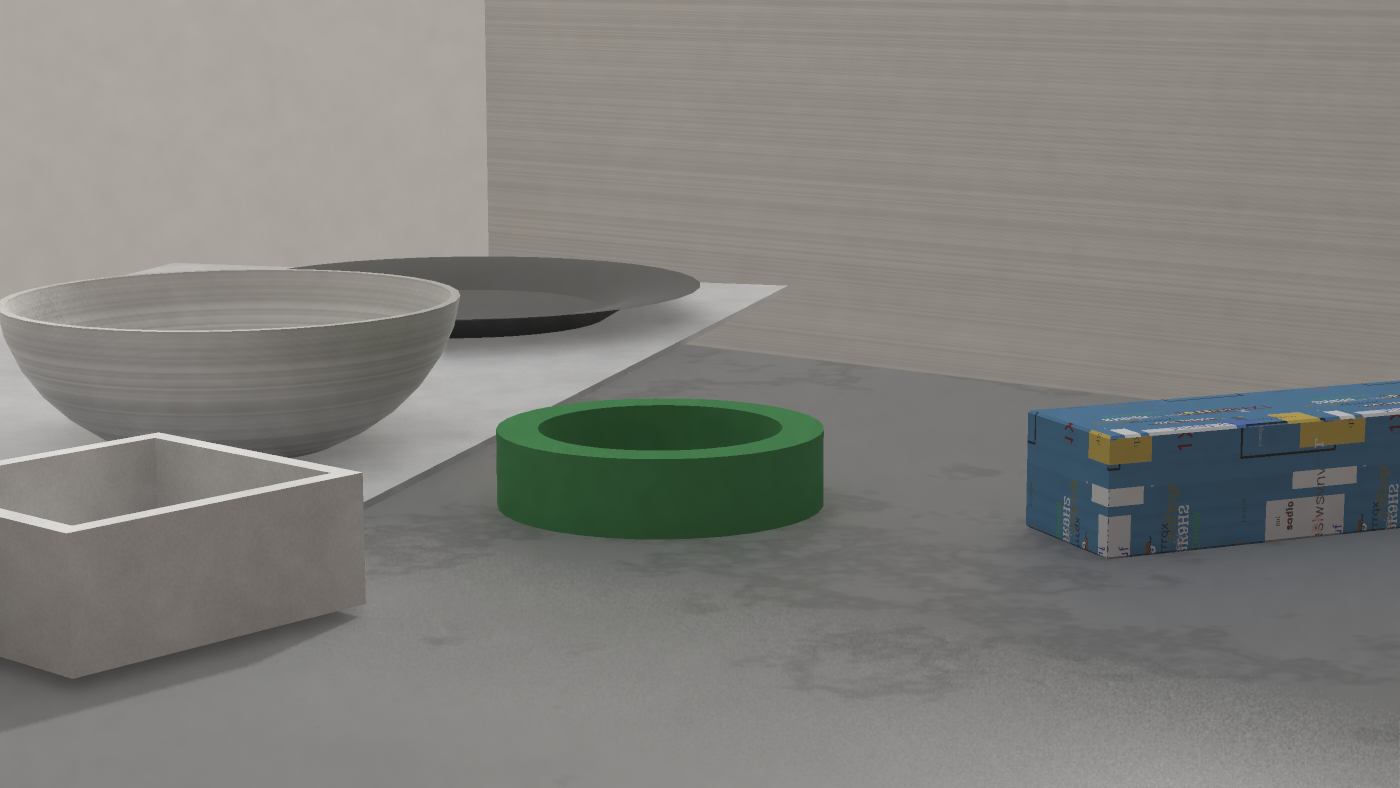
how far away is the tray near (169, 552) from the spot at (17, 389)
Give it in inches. 15.7 inches.
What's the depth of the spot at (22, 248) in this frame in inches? 171.2 inches.
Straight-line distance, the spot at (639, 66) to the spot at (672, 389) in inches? 19.5 inches.
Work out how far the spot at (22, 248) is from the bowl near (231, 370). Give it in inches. 144.8 inches.
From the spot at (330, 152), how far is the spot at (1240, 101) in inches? 142.3 inches.
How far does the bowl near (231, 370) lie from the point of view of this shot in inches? 32.1 inches.
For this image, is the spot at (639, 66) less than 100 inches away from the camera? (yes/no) Yes.
